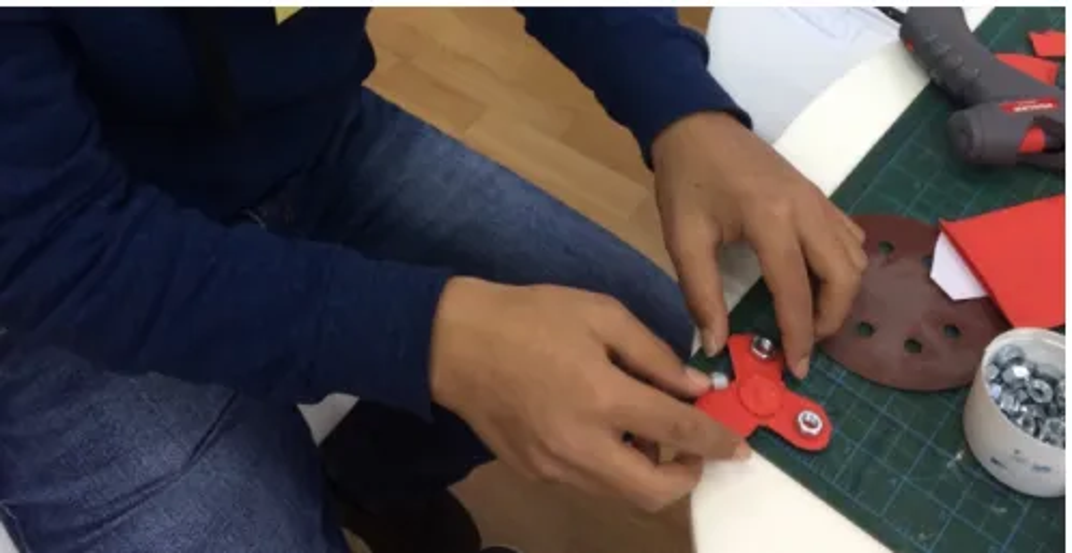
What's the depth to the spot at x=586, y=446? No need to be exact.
about 96cm

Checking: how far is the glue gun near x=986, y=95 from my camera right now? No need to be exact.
about 113cm

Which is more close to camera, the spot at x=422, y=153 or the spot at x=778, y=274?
the spot at x=778, y=274

